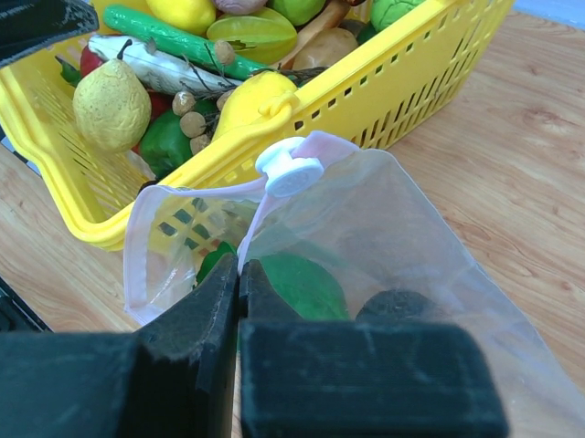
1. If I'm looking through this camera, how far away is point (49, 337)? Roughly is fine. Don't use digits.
three centimetres
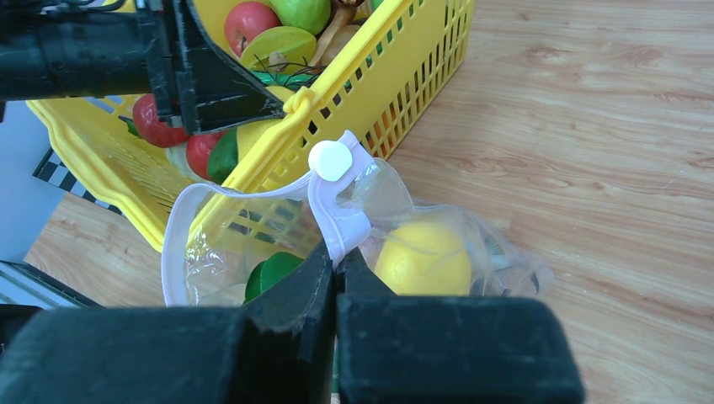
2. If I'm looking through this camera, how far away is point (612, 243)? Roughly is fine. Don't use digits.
thirty-nine centimetres
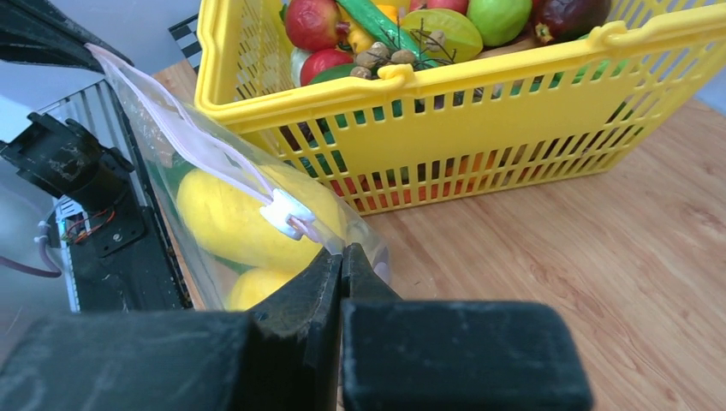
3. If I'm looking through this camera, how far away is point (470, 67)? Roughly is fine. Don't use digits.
twenty-six centimetres
